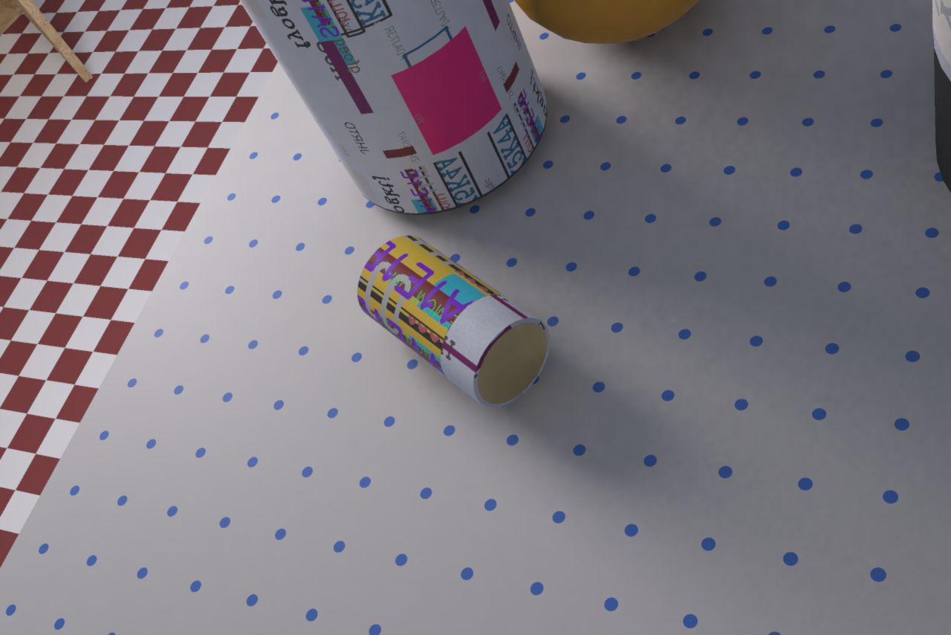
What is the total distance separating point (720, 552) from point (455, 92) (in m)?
0.14

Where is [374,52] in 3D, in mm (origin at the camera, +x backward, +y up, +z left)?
(-288, 67, 26)

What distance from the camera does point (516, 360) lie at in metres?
0.29

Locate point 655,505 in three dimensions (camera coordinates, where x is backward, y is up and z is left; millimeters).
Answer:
(-265, -44, -42)

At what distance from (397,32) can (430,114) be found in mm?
29

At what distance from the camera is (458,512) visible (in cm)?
28.2

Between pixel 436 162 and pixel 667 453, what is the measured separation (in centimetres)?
10.7

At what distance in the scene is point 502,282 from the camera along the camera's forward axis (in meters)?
0.32

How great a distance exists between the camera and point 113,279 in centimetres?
142.5

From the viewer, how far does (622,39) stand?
340 mm

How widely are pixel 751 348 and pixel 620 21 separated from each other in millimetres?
108

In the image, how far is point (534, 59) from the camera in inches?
14.49

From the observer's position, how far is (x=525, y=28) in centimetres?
37.8

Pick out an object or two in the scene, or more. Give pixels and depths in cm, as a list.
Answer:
- battery (454,320): 28.3 cm

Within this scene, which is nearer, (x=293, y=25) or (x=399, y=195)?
(x=293, y=25)

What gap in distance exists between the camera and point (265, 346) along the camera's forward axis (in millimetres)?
335

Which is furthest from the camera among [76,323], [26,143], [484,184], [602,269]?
[26,143]

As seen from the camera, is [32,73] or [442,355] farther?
[32,73]
